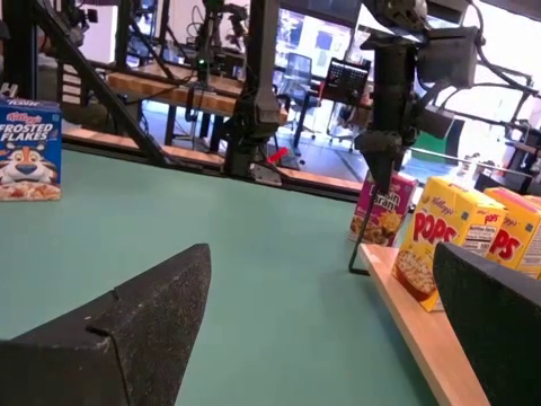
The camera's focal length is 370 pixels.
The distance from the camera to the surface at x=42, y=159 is 53 centimeters.
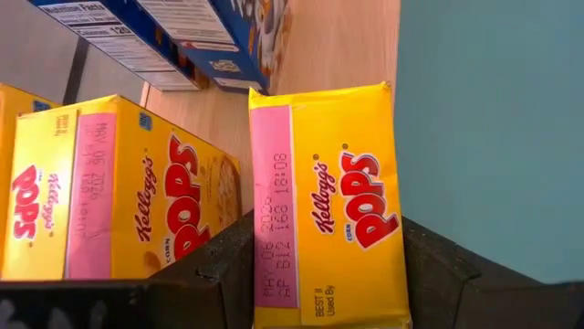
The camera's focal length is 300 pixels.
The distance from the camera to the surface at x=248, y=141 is 22 centimeters.
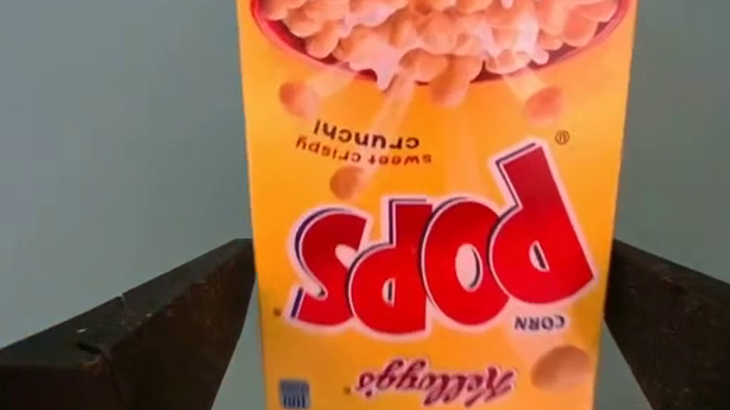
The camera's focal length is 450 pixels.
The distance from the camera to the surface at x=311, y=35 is 8 centimeters.
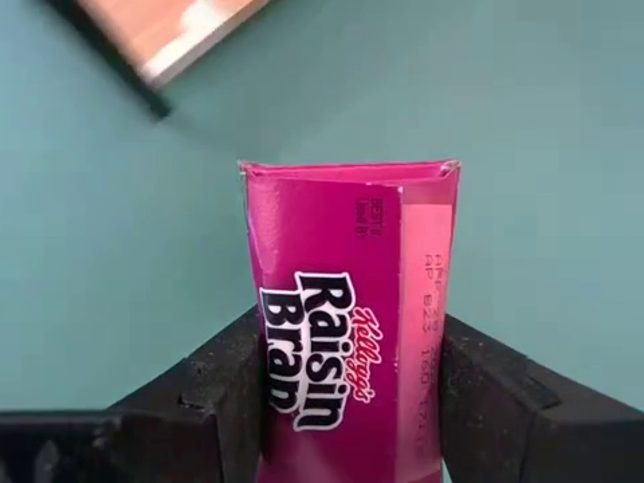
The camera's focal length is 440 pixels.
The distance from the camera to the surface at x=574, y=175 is 26 centimeters.
